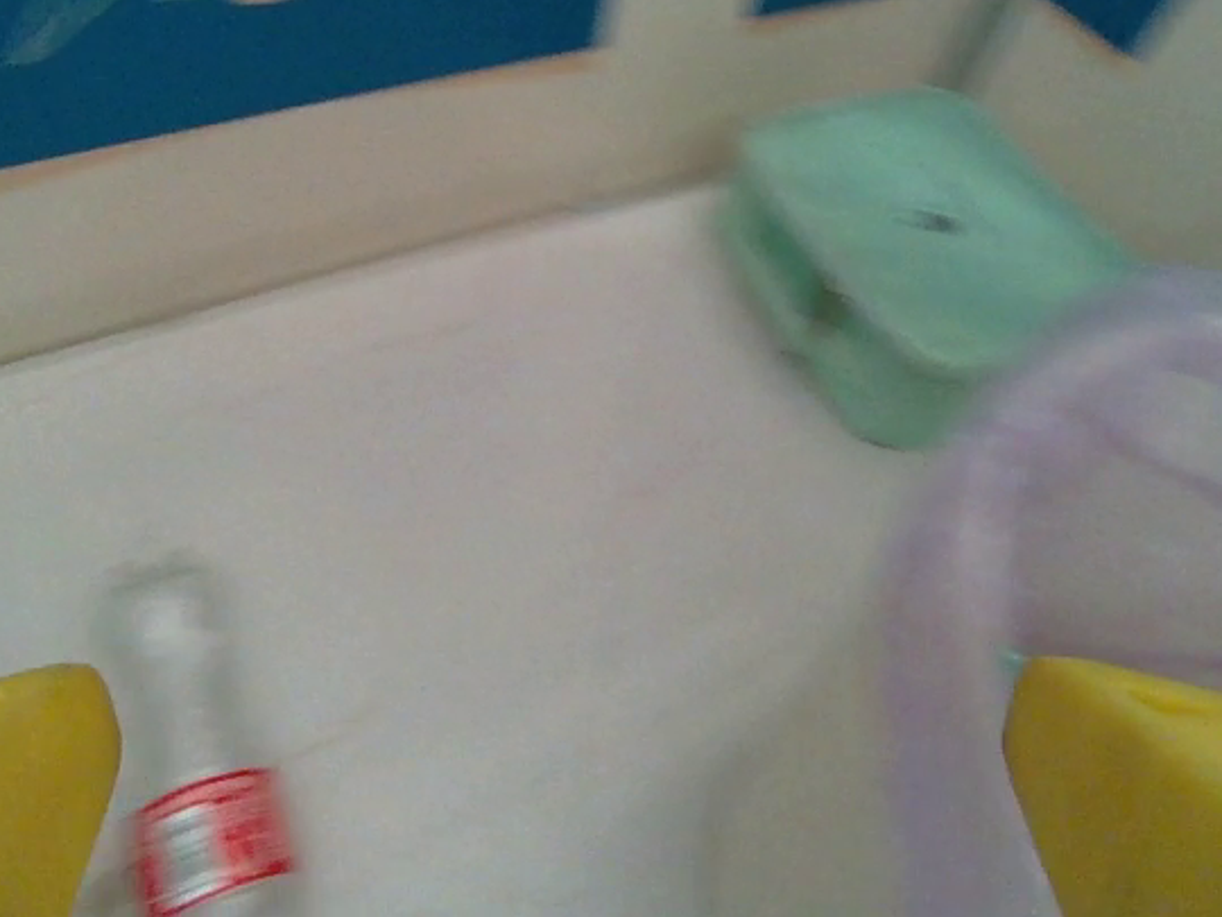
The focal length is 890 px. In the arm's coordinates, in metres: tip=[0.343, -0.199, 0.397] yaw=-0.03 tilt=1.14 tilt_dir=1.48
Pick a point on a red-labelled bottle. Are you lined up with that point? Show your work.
Red-labelled bottle: at (200, 798)
Going straight down, the gripper lands: below the picture
Offset right in the picture: about -0.109 m
Offset up in the picture: about 0.065 m
Picture right, in the arm's axes = (cos(yaw), sin(yaw)) = (cos(-0.03), sin(-0.03)) = (1.000, -0.030)
Picture up, in the arm's axes = (-sin(yaw), cos(yaw)) = (0.030, 1.000)
Move = offset right * picture right + offset up * picture up = -0.109 * (1.000, -0.030) + 0.065 * (0.030, 1.000) = (-0.107, 0.068) m
Goal = tip + move = (0.343, -0.199) + (-0.107, 0.068) = (0.236, -0.131) m
Length of the move = sqrt((-0.107)^2 + 0.068^2) = 0.127 m
Lined up (within 0.02 m)? 0.127 >= 0.02, so no
